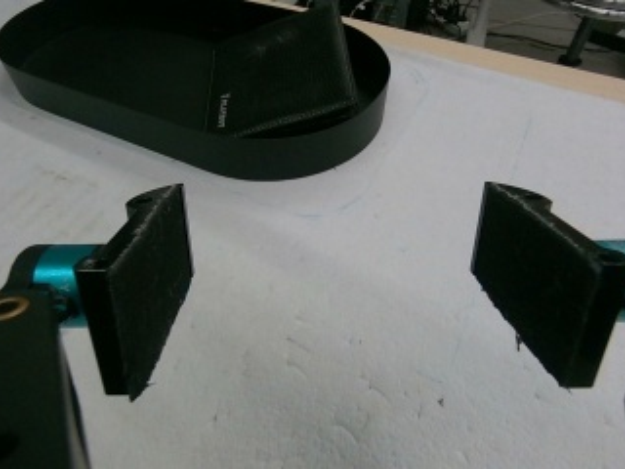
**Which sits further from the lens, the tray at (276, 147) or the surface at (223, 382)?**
The tray at (276, 147).

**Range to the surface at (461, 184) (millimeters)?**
243 millimeters.

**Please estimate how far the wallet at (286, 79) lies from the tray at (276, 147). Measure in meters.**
0.06 meters.

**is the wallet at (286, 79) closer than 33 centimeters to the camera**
Yes.

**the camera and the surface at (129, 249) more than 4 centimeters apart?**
Yes.

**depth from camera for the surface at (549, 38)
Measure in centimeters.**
173 centimeters.

